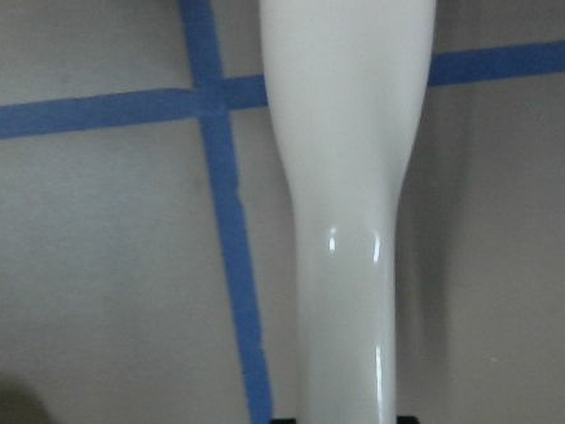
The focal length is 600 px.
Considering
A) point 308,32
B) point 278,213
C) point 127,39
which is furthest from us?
point 278,213

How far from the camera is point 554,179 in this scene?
8.03 inches

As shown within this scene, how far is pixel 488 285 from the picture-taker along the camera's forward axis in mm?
216

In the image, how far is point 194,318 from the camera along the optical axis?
0.702 feet

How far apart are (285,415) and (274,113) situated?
0.457 feet

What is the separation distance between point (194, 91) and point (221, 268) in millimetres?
61

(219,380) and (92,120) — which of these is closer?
(92,120)

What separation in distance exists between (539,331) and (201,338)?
0.128 m

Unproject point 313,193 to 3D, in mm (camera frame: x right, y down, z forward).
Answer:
(7, -4, 129)

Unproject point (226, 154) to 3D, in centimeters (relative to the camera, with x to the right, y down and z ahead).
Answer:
(-1.8, -1.9, 19.5)

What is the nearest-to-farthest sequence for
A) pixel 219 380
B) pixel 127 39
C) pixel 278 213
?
pixel 127 39, pixel 278 213, pixel 219 380

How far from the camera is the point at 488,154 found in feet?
0.656

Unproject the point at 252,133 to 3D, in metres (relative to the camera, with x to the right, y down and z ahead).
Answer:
(-0.009, -0.025, 0.193)

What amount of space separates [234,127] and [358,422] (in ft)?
0.333

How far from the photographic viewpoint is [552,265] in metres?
0.215

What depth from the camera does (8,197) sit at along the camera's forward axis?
7.70 inches

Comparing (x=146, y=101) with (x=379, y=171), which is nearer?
(x=379, y=171)

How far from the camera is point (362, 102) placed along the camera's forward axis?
0.126m

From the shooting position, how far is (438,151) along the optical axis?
199 mm

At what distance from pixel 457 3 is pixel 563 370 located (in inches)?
5.77

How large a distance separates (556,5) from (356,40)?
0.322 ft

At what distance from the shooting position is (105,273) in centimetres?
20.6

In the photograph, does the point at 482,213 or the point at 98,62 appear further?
the point at 482,213
